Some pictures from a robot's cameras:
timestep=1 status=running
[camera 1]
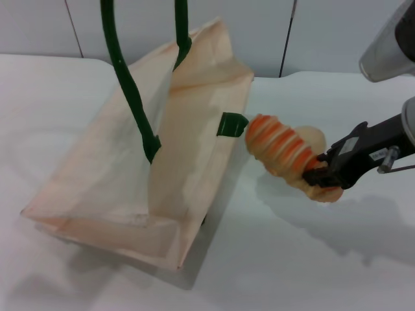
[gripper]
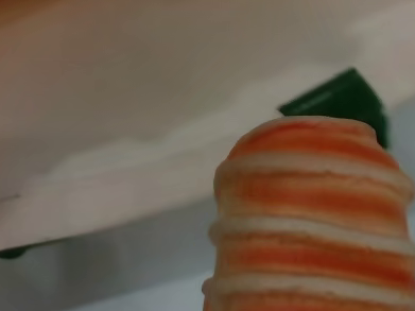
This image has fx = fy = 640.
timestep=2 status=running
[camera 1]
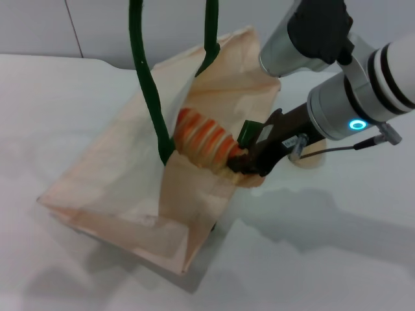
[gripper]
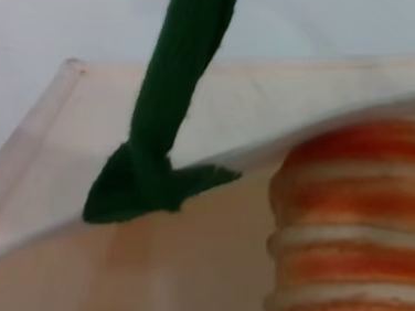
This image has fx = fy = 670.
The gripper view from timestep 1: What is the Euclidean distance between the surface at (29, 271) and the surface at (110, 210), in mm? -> Just about 65 millimeters.
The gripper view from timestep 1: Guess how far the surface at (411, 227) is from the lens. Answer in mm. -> Maybe 343 millimeters.
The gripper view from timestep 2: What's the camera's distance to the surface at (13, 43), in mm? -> Looks like 453 millimeters.
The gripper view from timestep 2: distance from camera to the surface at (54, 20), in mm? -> Looks like 464 millimeters.
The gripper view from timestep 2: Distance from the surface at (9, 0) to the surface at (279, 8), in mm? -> Roughly 189 millimeters.
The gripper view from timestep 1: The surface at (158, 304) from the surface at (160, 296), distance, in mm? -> approx 4 millimeters
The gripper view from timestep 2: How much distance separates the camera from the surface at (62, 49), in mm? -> Estimated at 447 millimeters.
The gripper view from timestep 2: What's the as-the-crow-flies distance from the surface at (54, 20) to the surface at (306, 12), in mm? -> Estimated: 171 millimeters.
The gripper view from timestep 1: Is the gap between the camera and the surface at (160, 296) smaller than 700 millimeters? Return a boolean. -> true
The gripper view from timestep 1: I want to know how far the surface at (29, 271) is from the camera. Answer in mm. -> Looks like 328 millimeters.
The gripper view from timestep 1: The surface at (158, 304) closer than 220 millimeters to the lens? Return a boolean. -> false
